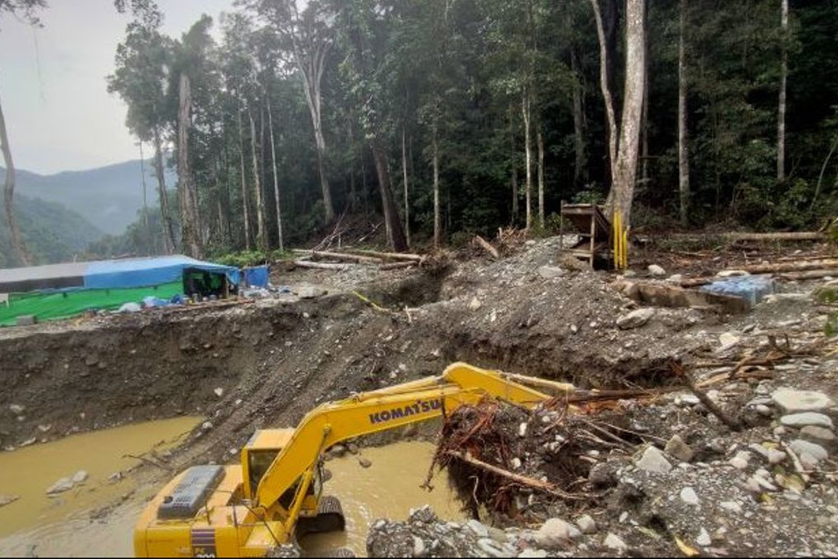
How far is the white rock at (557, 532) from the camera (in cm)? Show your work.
Edge pixels: (534, 534), (581, 534)
True size: about 34.7 cm
Apparent size = 581 - 534 = 47 px
Focal length: about 510 px
Depth = focal length * true size / apparent size = 510 * 34.7 / 47 = 376.5 cm
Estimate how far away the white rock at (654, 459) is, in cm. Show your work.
Edge pixels: (641, 453), (669, 472)
True size: about 28.2 cm
Apparent size = sqrt((669 - 641)^2 + (472 - 453)^2) = 34 px
Depth = focal length * true size / apparent size = 510 * 28.2 / 34 = 423.0 cm
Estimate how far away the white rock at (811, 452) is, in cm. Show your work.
Edge pixels: (788, 445), (828, 457)
True size: about 34.1 cm
Apparent size = sqrt((828 - 788)^2 + (457 - 445)^2) = 42 px
Depth = focal length * true size / apparent size = 510 * 34.1 / 42 = 414.1 cm
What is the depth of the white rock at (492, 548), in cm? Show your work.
Edge pixels: (477, 542), (511, 555)
True size: about 25.9 cm
Apparent size = sqrt((511 - 477)^2 + (555 - 542)^2) = 36 px
Depth = focal length * true size / apparent size = 510 * 25.9 / 36 = 366.9 cm
